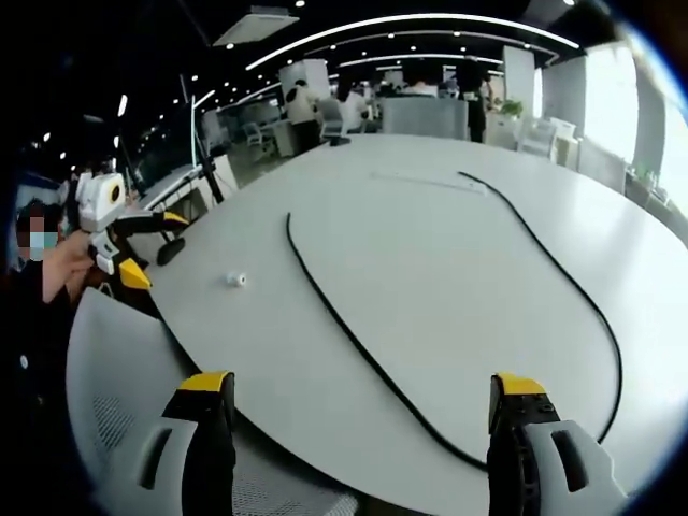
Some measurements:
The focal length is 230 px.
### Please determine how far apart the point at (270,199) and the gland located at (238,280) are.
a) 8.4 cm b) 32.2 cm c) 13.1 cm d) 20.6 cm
b)

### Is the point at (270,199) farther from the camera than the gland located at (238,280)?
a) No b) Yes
b)

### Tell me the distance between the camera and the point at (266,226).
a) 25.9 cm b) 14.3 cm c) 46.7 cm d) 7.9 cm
c)

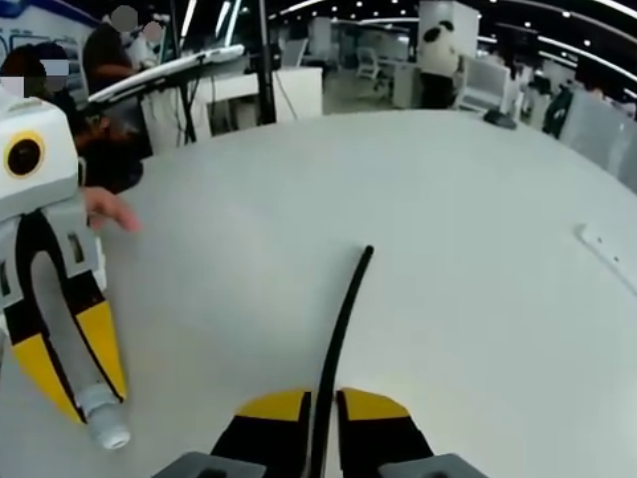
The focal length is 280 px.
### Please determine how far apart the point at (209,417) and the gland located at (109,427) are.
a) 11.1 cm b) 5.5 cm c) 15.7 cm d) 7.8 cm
b)

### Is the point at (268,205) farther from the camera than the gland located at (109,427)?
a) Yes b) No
a)

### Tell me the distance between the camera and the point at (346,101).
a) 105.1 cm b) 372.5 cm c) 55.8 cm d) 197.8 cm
b)

